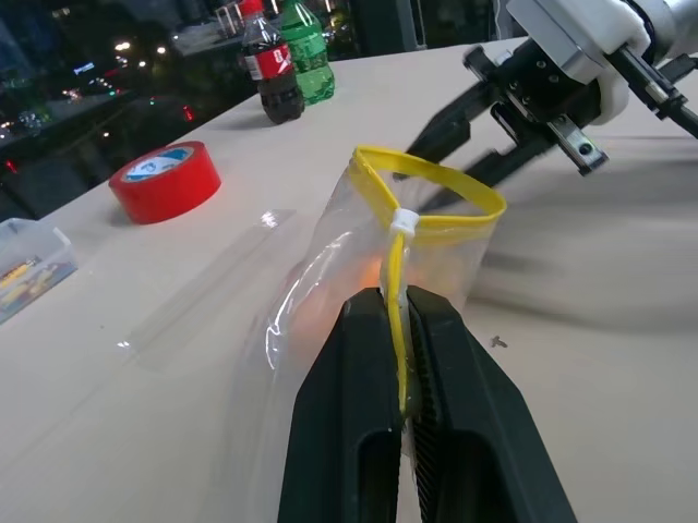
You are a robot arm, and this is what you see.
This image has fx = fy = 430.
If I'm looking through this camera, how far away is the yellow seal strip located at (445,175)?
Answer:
18.6 cm
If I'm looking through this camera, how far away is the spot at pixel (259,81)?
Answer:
55.6 cm
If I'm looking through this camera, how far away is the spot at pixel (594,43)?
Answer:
15.8 cm
